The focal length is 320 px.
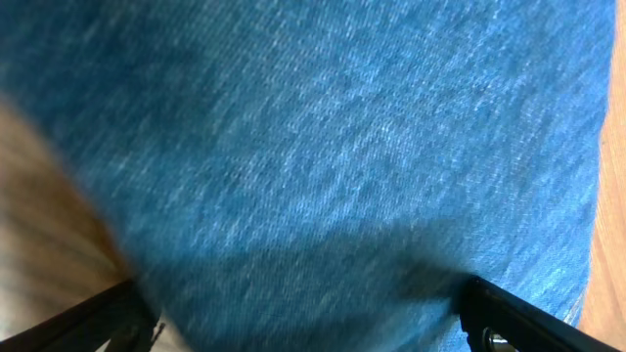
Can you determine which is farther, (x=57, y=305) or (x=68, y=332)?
(x=57, y=305)

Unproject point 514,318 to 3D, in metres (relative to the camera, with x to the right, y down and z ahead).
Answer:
(0.046, 0.033, 0.073)

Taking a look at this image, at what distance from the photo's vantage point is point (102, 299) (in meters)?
0.07

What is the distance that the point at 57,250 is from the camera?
81mm

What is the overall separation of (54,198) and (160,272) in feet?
0.10

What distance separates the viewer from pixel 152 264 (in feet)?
0.27

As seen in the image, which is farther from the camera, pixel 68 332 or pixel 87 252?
pixel 87 252

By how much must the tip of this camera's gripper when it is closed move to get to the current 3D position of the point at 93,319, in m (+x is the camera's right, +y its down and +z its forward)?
(-0.045, -0.004, -0.030)

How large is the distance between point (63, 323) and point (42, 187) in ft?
0.12

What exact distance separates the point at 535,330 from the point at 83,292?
0.11 meters

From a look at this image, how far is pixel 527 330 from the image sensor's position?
0.225ft

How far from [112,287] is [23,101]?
46 millimetres

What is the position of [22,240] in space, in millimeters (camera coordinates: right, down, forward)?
(-72, 16, 78)

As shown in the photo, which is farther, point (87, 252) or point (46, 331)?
point (87, 252)

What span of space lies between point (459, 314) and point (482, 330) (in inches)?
0.76

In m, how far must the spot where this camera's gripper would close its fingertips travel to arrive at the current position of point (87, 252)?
0.06

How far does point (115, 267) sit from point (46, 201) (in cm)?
2.4

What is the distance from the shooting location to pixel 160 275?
3.26 inches

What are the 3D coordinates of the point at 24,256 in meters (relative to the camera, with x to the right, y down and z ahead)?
(-0.073, 0.020, 0.079)

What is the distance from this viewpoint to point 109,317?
69mm

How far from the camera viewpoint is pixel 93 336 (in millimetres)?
65

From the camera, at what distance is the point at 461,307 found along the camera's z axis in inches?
3.84

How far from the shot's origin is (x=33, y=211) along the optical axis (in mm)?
78
